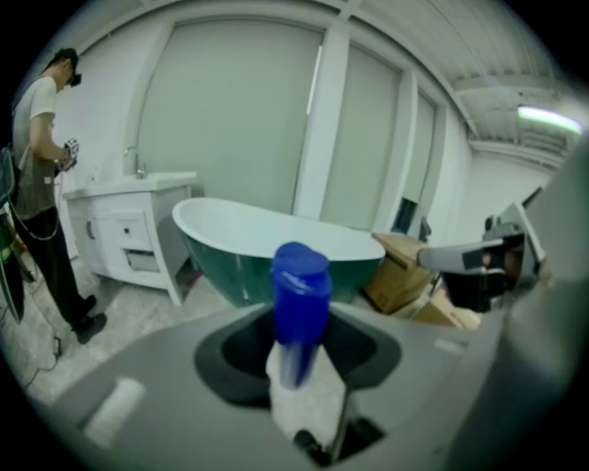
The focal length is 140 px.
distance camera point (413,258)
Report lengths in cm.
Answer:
About 75.1 cm
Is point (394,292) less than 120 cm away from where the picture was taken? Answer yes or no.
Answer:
Yes
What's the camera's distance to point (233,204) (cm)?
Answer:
About 87.3 cm
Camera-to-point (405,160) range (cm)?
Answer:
About 111.0 cm
